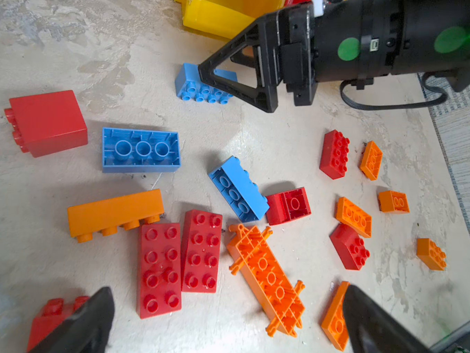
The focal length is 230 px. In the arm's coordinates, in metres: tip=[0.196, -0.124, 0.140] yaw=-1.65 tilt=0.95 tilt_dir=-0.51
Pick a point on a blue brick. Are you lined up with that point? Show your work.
Blue brick: pixel (230, 179)
Going straight down, the gripper lands at: (163, 277)
Offset right in the picture ≈ 0.055 m
Offset up in the picture ≈ 0.080 m
Picture right, in the arm's axes = (cos(yaw), sin(yaw)) = (cos(-1.65), sin(-1.65)) = (-0.079, -0.997)
Picture up, in the arm's axes = (-sin(yaw), cos(yaw)) = (0.997, -0.079)
Move = offset right × picture right + offset up × picture up = 0.055 × (-0.079, -0.997) + 0.080 × (0.997, -0.079) = (0.075, -0.061) m
New position = tip + move = (0.196, -0.124) + (0.075, -0.061) = (0.271, -0.185) m
Distance to move = √(0.075² + (-0.061)²) = 0.097 m
Lined up (within 0.02 m)? 0.097 ≥ 0.02, so no
